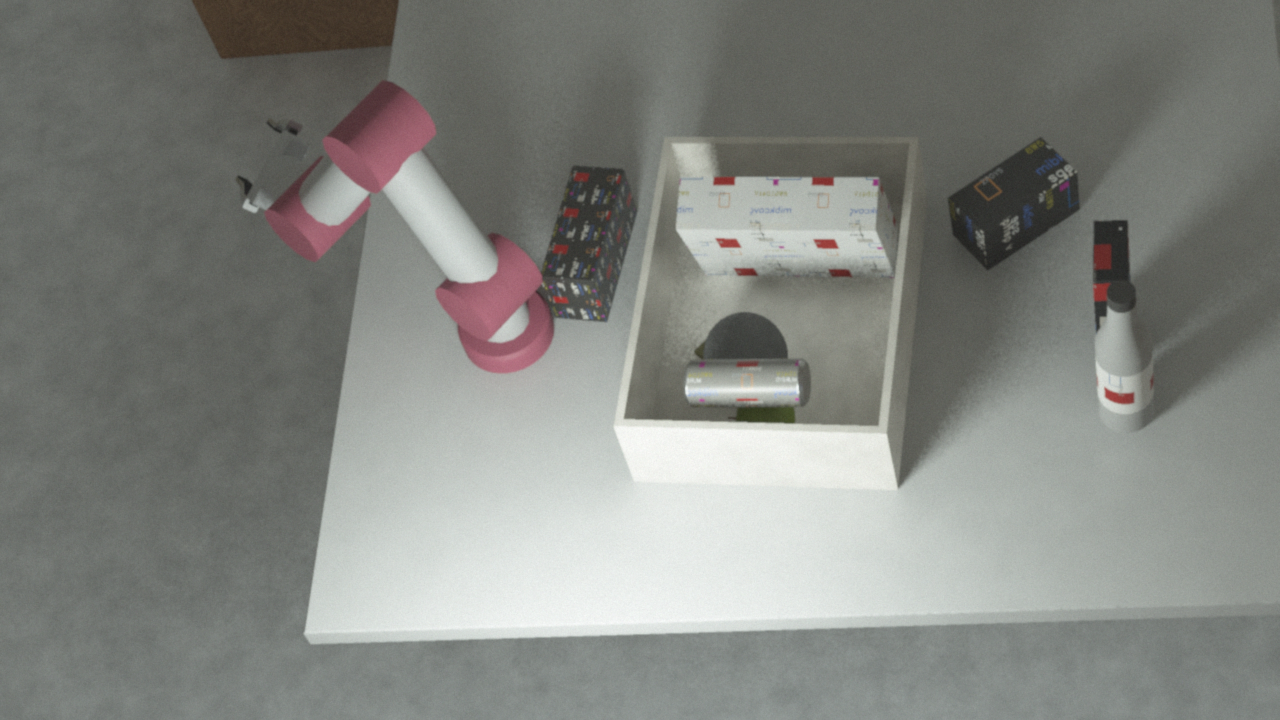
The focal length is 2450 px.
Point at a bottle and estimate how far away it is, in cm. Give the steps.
Pixel: (1124, 363)
Edges: (1096, 357), (1152, 355)
Size in pixels = √((1152 − 1096)² + (357 − 355)²) = 56 px
Actual size ≈ 5.8 cm
Depth = focal length × actual size ÷ size in pixels = 2450 × 5.8 ÷ 56 = 253.8 cm
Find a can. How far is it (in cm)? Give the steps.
Pixel: (747, 383)
Edges: (683, 383), (810, 382)
Size in pixels = √((810 − 683)² + (383 − 382)²) = 127 px
Actual size ≈ 14.1 cm
Depth = focal length × actual size ÷ size in pixels = 2450 × 14.1 ÷ 127 = 272.0 cm
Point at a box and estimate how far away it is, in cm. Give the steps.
Pixel: (1014, 203)
Edges: (958, 239), (1071, 166)
Size in pixels = √((1071 − 958)² + (239 − 166)²) = 135 px
Actual size ≈ 15.4 cm
Depth = focal length × actual size ÷ size in pixels = 2450 × 15.4 ÷ 135 = 279.5 cm
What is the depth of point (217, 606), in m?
3.903
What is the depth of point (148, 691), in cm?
384.1
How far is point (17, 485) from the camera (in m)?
4.108
